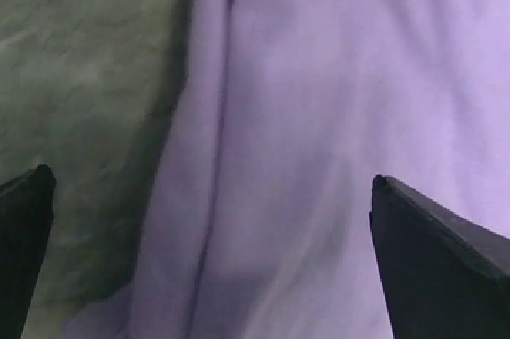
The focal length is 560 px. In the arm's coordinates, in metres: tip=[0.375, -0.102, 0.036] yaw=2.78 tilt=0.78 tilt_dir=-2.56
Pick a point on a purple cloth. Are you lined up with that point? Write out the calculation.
Purple cloth: at (440, 7)
Spot straight below the gripper: (209, 185)
Gap right in the image ≈ 0.083 m
Gap up in the image ≈ 0.044 m
Image right, in the arm's axes = (cos(yaw), sin(yaw)) = (cos(2.78), sin(2.78)) = (-0.935, 0.354)
Image up, in the arm's axes = (-sin(yaw), cos(yaw)) = (-0.354, -0.935)
Move = gap right × image right + gap up × image up = 0.083 × (-0.935, 0.354) + 0.044 × (-0.354, -0.935) = (-0.093, -0.012) m
Target = tip + move = (0.375, -0.102) + (-0.093, -0.012) = (0.282, -0.114) m
Length of the move = √((-0.093)² + (-0.012)²) = 0.094 m
Lined up (within 0.02 m)? 0.094 ≥ 0.02, so no
